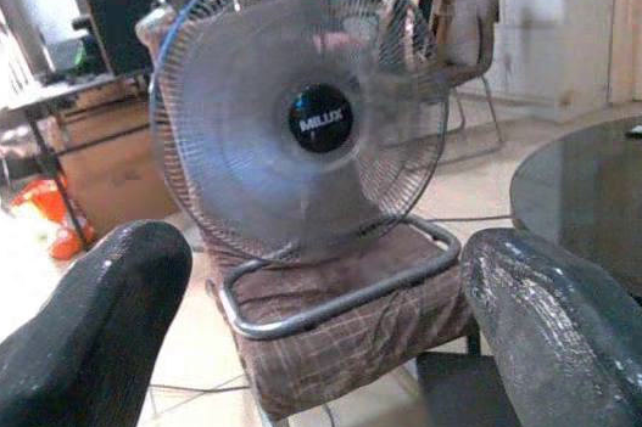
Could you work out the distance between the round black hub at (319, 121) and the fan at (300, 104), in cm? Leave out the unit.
3.6
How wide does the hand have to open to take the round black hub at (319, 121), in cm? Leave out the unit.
9.3
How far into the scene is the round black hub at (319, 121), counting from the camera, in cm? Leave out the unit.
69.1
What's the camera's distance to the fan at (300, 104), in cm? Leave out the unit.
68.8
